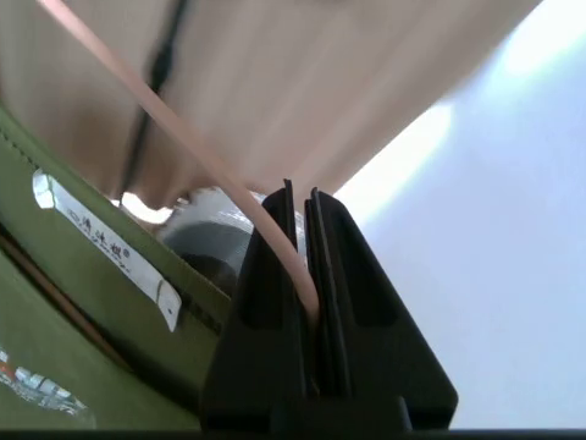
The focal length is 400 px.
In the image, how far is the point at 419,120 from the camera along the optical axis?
1.011 metres

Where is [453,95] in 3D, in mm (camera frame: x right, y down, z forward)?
(371, -287, 937)

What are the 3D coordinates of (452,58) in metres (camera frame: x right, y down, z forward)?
(0.343, -0.349, 0.871)

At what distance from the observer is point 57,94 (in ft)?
2.628

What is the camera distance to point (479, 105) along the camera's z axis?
893 millimetres

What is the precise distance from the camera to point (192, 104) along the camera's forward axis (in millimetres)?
898

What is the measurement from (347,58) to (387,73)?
109mm

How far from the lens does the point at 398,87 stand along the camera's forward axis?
937mm

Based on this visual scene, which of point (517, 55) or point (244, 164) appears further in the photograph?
point (244, 164)

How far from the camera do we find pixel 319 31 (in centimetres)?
78.8

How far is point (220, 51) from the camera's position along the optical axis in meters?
0.796

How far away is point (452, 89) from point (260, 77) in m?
0.441

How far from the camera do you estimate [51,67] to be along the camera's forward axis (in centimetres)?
74.0

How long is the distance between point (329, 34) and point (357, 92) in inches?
6.99

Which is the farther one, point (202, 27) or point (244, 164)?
point (244, 164)

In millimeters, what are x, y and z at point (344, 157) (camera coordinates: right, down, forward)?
(151, -184, 1167)

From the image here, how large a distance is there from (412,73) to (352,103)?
14.8 cm

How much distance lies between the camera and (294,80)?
2.902 feet

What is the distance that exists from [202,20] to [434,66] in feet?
1.668

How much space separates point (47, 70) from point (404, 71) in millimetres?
744
